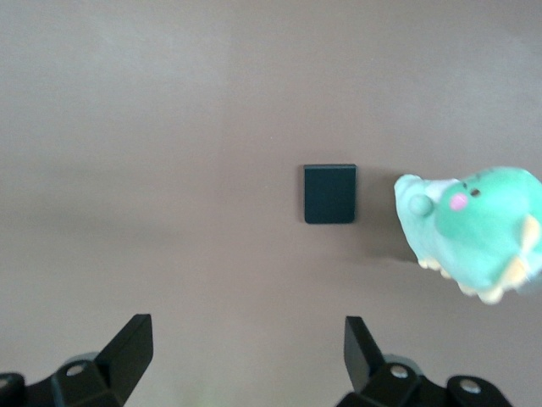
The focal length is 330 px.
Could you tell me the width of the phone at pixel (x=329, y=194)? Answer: approximately 7.4 cm
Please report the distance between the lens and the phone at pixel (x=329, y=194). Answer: approximately 46.5 cm
